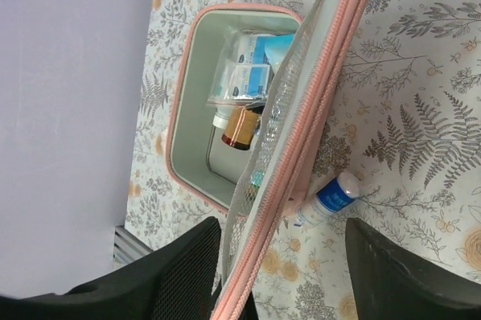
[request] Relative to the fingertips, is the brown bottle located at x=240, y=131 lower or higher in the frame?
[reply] higher
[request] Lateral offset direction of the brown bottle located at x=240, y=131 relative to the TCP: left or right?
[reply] left
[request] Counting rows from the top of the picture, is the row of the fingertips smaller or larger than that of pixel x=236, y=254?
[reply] smaller
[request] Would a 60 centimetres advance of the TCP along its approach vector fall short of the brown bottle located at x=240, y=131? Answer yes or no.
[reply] no
